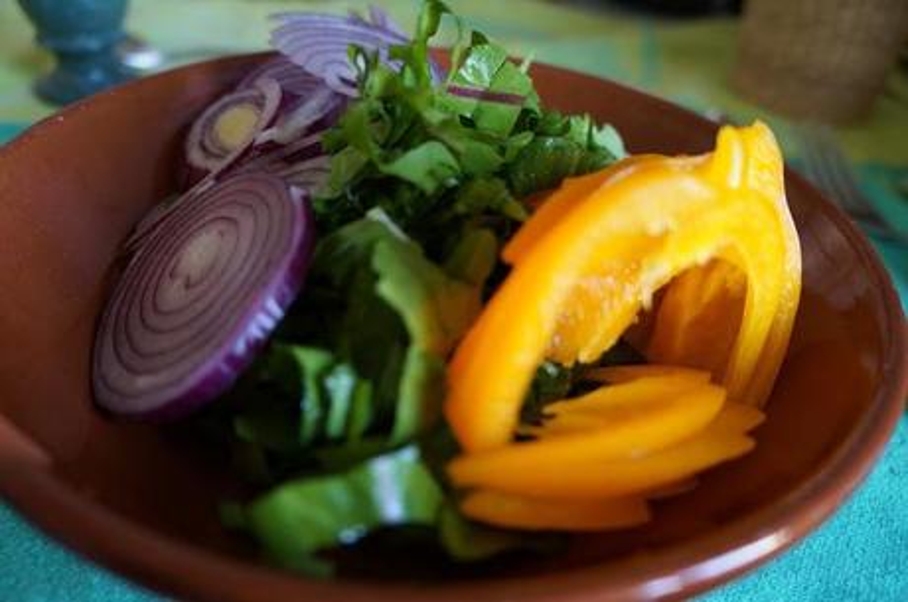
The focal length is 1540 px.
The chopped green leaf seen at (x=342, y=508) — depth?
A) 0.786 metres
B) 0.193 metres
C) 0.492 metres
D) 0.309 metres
D

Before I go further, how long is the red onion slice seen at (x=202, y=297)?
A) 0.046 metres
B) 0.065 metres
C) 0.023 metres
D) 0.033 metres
B

